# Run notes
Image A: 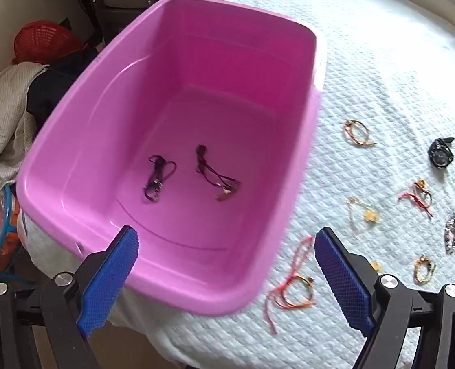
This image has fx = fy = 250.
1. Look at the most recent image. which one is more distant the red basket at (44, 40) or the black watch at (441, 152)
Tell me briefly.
It's the red basket.
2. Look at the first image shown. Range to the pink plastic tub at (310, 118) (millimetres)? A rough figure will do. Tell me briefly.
It's about 220 mm away.
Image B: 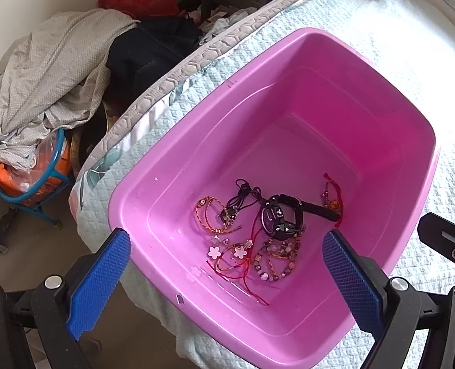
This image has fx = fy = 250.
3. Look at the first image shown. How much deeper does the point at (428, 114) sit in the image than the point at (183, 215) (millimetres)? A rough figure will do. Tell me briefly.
Just about 101 mm.
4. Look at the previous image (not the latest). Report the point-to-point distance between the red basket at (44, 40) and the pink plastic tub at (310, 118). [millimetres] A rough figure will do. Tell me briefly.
About 1020 mm apart.
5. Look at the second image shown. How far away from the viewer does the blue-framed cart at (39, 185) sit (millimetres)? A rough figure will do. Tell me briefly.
Roughly 595 mm from the viewpoint.
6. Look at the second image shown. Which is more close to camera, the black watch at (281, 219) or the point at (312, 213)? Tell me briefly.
The black watch at (281, 219) sits closer.
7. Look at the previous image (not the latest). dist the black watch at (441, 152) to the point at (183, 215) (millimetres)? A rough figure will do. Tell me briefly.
546 mm or so.
